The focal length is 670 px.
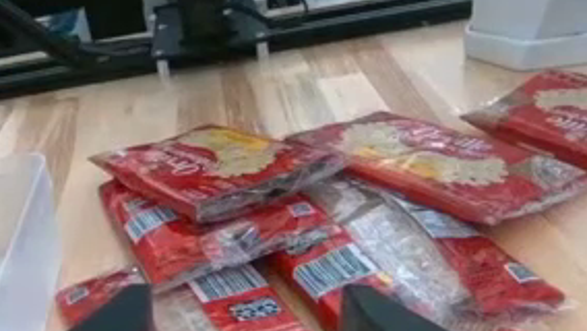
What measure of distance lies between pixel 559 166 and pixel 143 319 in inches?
15.51

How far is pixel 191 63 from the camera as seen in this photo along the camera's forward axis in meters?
0.709

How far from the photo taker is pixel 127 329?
0.272 ft

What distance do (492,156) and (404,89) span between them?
6.71 inches

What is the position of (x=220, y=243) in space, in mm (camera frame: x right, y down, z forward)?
(-41, 42, 365)

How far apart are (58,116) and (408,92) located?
32.4cm

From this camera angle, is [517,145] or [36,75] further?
[36,75]

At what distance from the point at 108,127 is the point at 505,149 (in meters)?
0.332

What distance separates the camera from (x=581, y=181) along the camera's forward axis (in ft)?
1.393

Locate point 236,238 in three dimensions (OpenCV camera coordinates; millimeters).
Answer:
(-32, 40, 365)

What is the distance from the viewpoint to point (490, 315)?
31.7cm

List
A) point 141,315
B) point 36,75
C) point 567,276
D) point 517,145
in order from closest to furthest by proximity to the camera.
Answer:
point 141,315 < point 567,276 < point 517,145 < point 36,75

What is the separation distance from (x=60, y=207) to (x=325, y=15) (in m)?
0.408

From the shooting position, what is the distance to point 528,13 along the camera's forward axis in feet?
1.986

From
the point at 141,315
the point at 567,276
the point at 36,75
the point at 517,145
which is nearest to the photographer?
the point at 141,315

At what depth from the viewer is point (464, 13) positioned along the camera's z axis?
75.7 cm

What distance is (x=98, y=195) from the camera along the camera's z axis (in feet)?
1.556

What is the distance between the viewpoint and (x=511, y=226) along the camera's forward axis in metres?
0.399

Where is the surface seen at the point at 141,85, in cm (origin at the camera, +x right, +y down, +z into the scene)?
(-15.7, -8.2, 68.0)

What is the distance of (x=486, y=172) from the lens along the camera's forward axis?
0.422 m

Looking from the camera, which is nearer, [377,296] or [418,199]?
[377,296]

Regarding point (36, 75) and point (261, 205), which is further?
point (36, 75)

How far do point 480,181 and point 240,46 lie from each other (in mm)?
362
